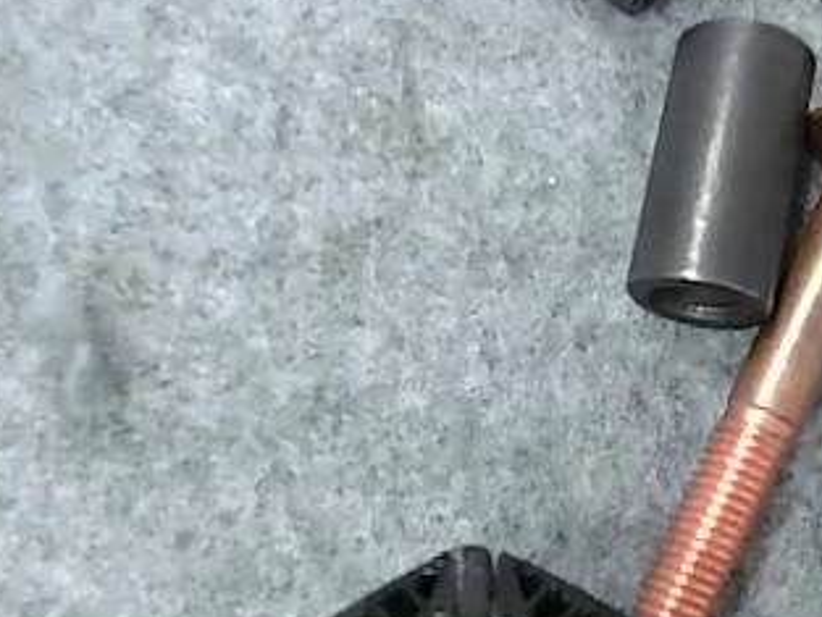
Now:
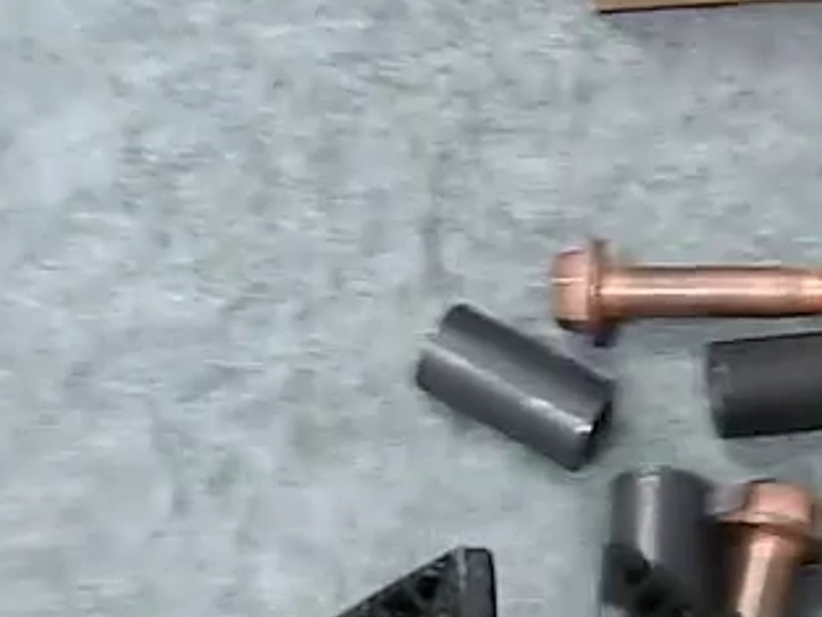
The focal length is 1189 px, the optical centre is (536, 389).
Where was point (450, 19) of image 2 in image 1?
out of view
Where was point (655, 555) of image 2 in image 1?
[740, 142]
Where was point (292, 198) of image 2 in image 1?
out of view
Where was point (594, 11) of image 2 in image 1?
out of view
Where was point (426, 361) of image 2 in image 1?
out of view
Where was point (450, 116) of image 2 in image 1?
out of view
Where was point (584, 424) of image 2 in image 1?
out of view
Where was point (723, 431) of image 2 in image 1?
out of view
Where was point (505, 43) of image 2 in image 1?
out of view
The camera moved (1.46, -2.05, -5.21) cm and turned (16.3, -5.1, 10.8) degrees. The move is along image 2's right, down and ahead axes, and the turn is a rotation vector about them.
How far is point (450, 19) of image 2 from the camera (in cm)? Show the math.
In image 1: out of view, so can't triangulate
Depth ≈ 26.2 cm
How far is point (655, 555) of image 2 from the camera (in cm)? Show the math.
In image 1: (740, 142)
Lens distortion: small
With the camera's turn undone = (740, 142) rotated by (-16.3, 5.1, -10.8) degrees = (827, 437)
Parallax in x = 827 - 655 = 172 px
Pixels from centre = 827 - 536 = 291 px
Depth = (focal length * move right - pixels from centre * move ahead) / parallax = (1189 * 1.46 - 291 * (-5.21)) / 172 = (1735.94 - (-1516.11)) / 172 = 3252.05 / 172 = 18.9 cm
